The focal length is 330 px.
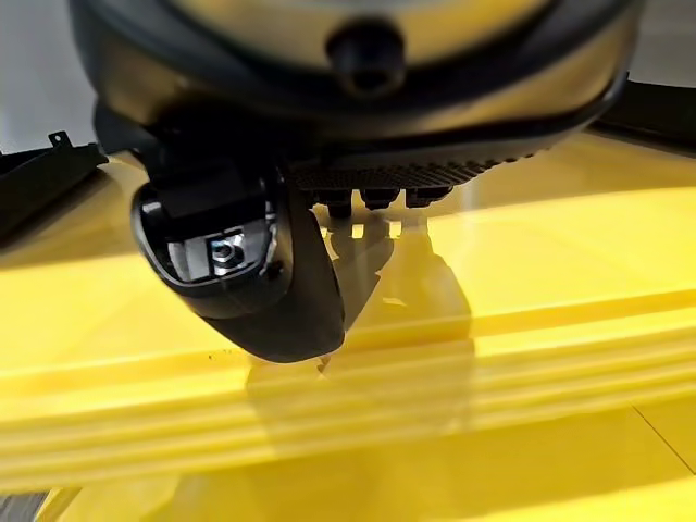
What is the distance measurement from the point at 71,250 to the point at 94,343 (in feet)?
0.364

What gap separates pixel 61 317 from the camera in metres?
0.135

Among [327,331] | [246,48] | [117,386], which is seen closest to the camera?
[246,48]

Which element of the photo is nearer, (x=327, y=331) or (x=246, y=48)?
(x=246, y=48)

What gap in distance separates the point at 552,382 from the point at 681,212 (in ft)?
0.437

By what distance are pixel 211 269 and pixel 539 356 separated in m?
0.100

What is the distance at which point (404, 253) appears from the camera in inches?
5.94

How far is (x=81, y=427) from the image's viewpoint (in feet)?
0.317

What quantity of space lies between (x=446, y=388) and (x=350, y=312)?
4.0cm

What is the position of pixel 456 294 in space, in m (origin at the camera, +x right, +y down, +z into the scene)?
(0.041, 0.009, 0.122)

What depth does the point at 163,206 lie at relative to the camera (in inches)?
2.18

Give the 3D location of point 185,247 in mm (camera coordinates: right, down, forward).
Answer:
(-27, -4, 54)

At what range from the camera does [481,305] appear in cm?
11.6

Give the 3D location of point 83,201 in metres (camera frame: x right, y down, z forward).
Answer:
(-0.216, -0.057, 0.267)

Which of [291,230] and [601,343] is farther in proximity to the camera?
[601,343]

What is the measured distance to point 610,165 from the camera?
231mm

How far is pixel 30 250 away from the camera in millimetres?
198

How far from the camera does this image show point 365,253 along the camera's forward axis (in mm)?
153

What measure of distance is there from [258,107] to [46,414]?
0.362 feet

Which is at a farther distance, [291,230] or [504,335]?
[504,335]

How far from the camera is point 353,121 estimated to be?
53 mm

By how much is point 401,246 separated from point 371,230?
0.076 feet

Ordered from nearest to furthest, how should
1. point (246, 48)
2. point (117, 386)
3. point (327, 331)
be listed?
point (246, 48) → point (327, 331) → point (117, 386)
